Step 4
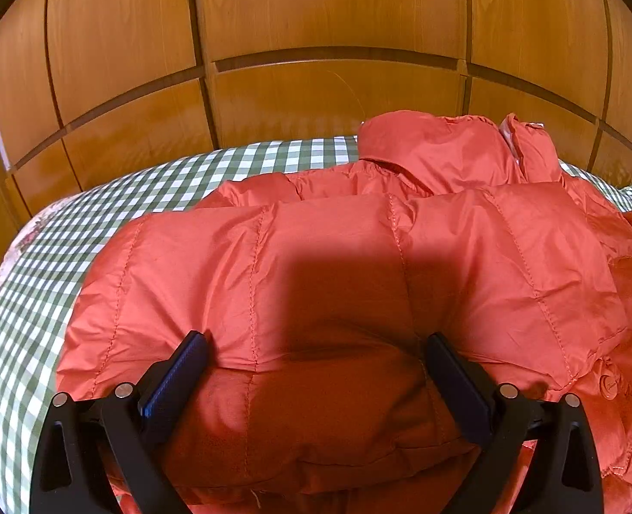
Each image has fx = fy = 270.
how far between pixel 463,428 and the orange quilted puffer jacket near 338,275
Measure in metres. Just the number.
0.084
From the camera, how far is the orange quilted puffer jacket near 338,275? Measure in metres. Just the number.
0.121
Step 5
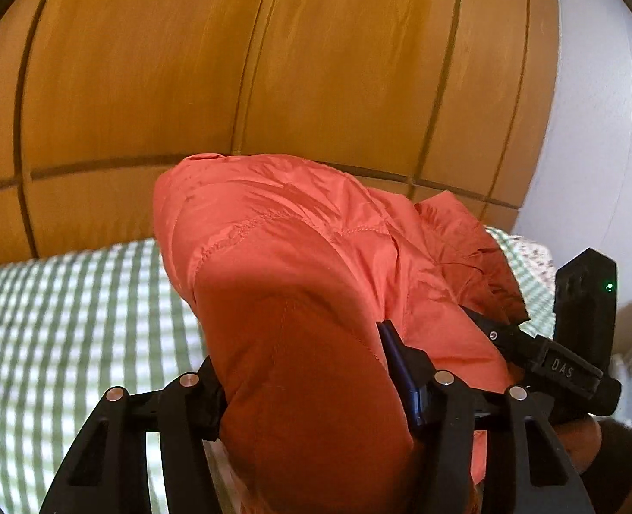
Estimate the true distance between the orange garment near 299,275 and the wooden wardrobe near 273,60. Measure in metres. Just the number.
0.352
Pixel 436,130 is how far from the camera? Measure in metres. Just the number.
0.477
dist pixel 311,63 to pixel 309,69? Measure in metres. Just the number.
0.010
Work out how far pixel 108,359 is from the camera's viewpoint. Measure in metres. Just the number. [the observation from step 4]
0.097
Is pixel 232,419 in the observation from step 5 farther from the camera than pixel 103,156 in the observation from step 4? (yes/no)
No.
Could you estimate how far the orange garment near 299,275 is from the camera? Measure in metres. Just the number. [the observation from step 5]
0.095
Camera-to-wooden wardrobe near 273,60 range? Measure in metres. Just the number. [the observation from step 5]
0.297
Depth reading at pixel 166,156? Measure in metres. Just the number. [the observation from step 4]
0.401
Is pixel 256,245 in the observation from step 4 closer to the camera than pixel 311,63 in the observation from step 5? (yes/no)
Yes.
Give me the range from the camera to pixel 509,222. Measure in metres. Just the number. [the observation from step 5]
0.883
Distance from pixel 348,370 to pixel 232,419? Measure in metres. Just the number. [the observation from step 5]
0.036
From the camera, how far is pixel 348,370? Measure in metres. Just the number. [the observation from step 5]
0.069
